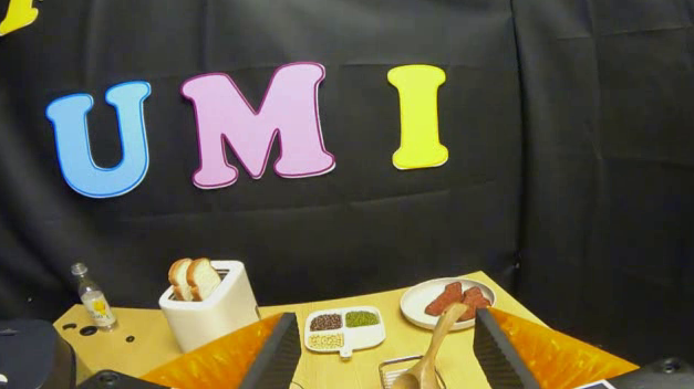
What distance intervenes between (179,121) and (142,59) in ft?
0.757

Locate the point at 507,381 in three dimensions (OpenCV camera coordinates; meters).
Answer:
(0.049, 0.071, 0.091)

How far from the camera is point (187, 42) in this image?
78.4 cm

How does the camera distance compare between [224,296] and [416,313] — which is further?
[416,313]

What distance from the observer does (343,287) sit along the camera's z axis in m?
0.979

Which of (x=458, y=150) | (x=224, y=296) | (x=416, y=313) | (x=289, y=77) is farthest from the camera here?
(x=458, y=150)

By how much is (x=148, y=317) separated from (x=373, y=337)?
0.607 m

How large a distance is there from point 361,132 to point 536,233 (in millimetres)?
670

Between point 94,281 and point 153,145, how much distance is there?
0.515 meters

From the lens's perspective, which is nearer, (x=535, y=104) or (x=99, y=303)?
(x=99, y=303)

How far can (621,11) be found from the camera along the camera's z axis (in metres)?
0.600

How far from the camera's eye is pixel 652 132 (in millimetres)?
617

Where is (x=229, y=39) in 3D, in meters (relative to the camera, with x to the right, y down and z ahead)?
(-0.313, -0.441, 0.794)

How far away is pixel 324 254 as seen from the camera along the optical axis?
37.26 inches

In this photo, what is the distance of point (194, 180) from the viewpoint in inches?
33.73

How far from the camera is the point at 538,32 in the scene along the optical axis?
88.3 cm

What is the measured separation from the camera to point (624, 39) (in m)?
0.622

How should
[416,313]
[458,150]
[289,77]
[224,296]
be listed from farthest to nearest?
[458,150], [289,77], [416,313], [224,296]

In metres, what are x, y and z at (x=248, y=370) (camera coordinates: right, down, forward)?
(-0.033, 0.065, 0.098)

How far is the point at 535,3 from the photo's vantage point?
861 mm

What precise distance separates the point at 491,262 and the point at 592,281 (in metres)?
0.350

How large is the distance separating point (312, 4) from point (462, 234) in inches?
34.42

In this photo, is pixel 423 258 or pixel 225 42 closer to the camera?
pixel 225 42
